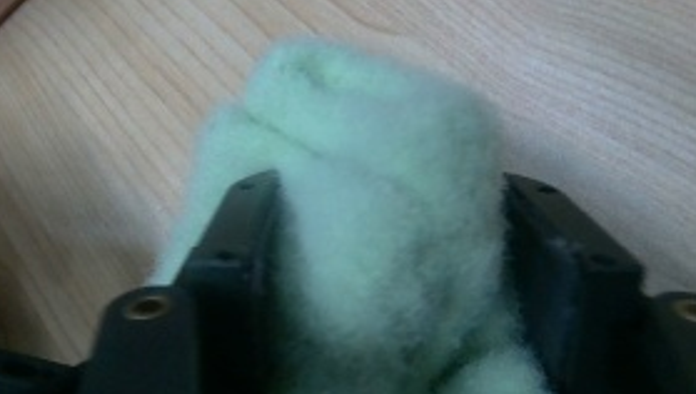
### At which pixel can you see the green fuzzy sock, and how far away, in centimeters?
<370, 233>, 7.8 centimeters

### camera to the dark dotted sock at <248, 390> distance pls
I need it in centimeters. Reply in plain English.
No dark dotted sock in view, so I can't say.

